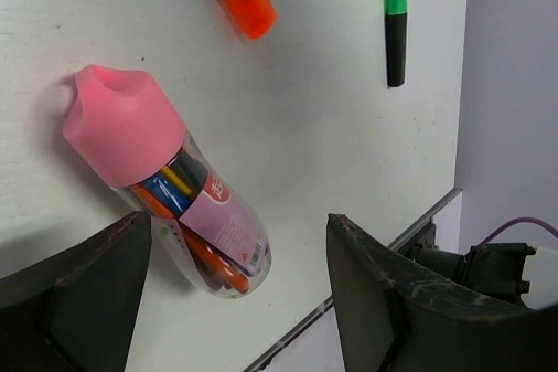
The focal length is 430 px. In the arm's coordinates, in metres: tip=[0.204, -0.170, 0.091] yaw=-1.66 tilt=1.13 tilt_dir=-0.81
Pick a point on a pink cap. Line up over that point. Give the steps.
Pink cap: at (128, 128)
Spot straight below the gripper: (129, 204)
Offset right in the picture ≈ -0.011 m
Offset up in the picture ≈ 0.032 m
Picture right, in the arm's axes = (cos(yaw), sin(yaw)) = (cos(-1.66), sin(-1.66)) = (-0.089, -0.996)
Picture up, in the arm's axes = (-sin(yaw), cos(yaw)) = (0.996, -0.089)
Move = offset right × picture right + offset up × picture up = -0.011 × (-0.089, -0.996) + 0.032 × (0.996, -0.089) = (0.033, 0.008) m
Goal = tip + move = (0.204, -0.170) + (0.033, 0.008) = (0.237, -0.162) m
Length of the move = √(0.033² + 0.008²) = 0.034 m
Already lined up (within 0.02 m)? 0.034 ≥ 0.02, so no
